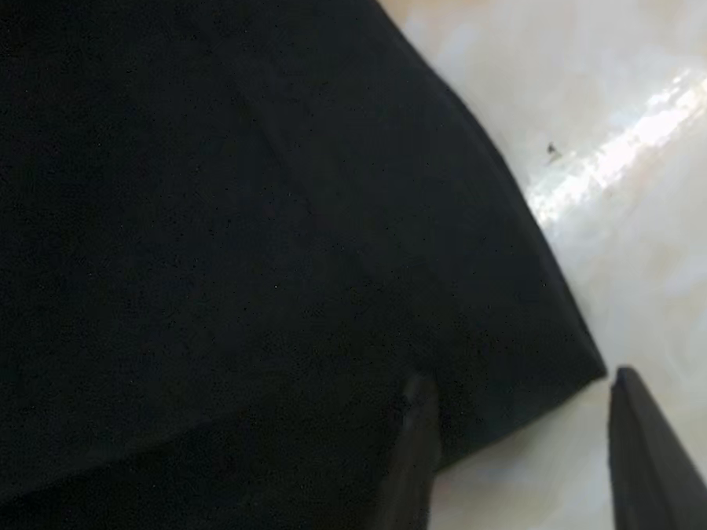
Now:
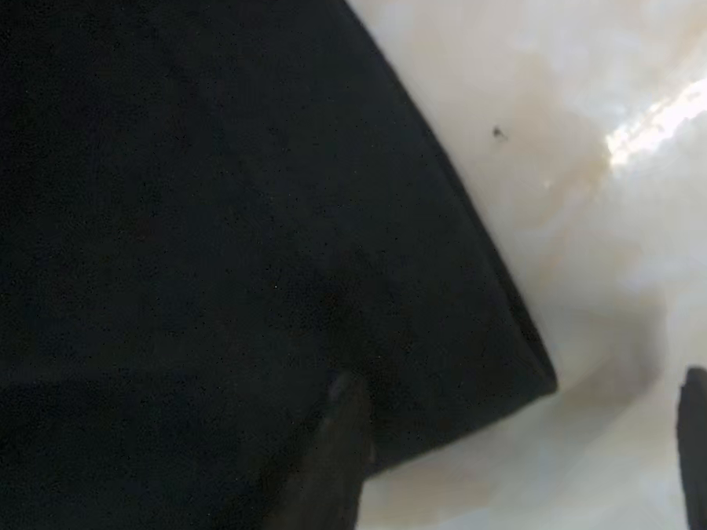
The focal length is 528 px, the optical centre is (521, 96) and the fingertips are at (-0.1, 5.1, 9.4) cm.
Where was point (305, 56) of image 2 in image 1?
[367, 84]
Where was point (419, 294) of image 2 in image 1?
[477, 311]
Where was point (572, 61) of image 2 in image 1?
[616, 80]
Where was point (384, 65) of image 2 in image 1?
[445, 89]
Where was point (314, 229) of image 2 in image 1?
[377, 247]
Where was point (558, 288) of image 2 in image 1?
[610, 292]
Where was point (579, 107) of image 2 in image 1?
[622, 121]
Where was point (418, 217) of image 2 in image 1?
[477, 236]
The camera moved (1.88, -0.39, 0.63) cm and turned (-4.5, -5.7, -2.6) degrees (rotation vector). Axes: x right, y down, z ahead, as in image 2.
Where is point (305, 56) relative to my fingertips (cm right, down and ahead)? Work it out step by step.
Match in image 1: (367, 84)
Lens distortion: small
Corrected for the turn = (367, 84) rotated by (4.5, 5.7, 2.6) degrees = (424, 37)
Shift in x = 424 − 305 = 119 px
Pixels from centre = 424 − 521 = -97 px
Depth = (focal length × move right − pixels from centre × move ahead) ÷ shift = (528 × 1.88 − (-97) × 0.63) ÷ 119 = (992.64 − (-61.11)) ÷ 119 = 1053.75 ÷ 119 = 8.9 cm
Right of the camera = (x − centre x) × depth ÷ focal length = (305 − 521) × 8.9 ÷ 528 = -3.6 cm
Down from the camera = (y − centre y) × depth ÷ focal length = (56 − 96) × 8.9 ÷ 528 = -0.7 cm
From the fingertips = (right, down, depth) − fingertips = (-3.6, -0.7, 8.9) − (-0.1, 5.1, 9.4) = (-3.5, -5.8, -0.5) cm
Between the fingers? no
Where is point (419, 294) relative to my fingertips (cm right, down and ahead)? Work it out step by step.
Match in image 1: (477, 311)
Lens distortion: small
Corrected for the turn = (477, 311) rotated by (4.5, 5.7, 2.6) degrees = (522, 262)
Shift in x = 522 − 419 = 103 px
Pixels from centre = 522 − 521 = 1 px
Depth = (focal length × move right − pixels from centre × move ahead) ÷ shift = (528 × 1.88 − 1 × 0.63) ÷ 103 = (992.64 − 0.63) ÷ 103 = 992.01 ÷ 103 = 9.6 cm
Right of the camera ≈ -1.9 cm
Down from the camera ≈ 3.4 cm
From the fingertips = (right, down, depth) − fingertips = (-1.9, 3.4, 9.6) − (-0.1, 5.1, 9.4) = (-1.8, -1.7, 0.2) cm
Between the fingers? maybe
